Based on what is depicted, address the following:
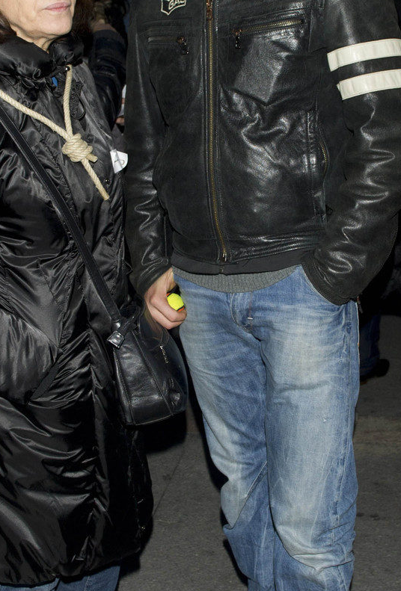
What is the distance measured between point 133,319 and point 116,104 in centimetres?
334

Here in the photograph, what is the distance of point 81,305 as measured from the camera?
8.23ft

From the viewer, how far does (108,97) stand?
3.06 metres

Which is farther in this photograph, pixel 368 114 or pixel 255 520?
pixel 255 520

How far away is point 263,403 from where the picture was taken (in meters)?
2.84

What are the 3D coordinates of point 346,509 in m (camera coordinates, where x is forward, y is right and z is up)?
(2.69, 0.40, -0.58)

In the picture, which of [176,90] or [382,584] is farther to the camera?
[382,584]

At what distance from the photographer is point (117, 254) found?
8.66ft

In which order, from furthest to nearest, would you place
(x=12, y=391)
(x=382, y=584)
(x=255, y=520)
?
(x=382, y=584), (x=255, y=520), (x=12, y=391)

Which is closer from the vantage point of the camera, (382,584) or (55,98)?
(55,98)

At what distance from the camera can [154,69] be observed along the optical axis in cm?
278

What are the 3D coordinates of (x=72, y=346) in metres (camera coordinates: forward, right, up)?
(2.50, -0.33, -0.13)

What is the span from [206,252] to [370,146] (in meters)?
0.55

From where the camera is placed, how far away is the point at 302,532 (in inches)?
104

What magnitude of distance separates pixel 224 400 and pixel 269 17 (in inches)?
42.5

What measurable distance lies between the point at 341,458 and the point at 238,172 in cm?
81

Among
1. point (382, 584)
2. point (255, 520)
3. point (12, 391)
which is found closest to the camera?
point (12, 391)

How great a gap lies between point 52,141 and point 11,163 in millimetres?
158

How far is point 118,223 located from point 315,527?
38.5 inches

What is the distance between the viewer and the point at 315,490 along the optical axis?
2624 mm

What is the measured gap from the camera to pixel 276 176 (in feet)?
8.41

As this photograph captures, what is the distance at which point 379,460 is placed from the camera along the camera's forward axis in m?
4.91

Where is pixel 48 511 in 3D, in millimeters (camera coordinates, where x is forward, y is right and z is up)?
(2509, -391, -555)
